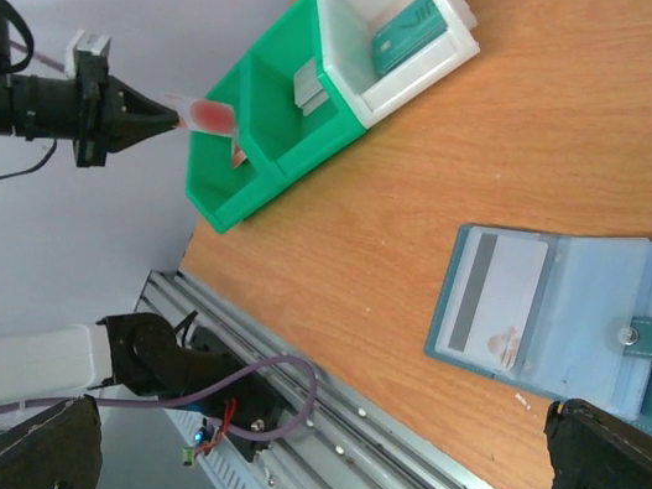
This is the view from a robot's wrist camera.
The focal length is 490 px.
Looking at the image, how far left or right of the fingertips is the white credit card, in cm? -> 12.0 cm to the right
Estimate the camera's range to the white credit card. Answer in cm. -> 33.0 cm
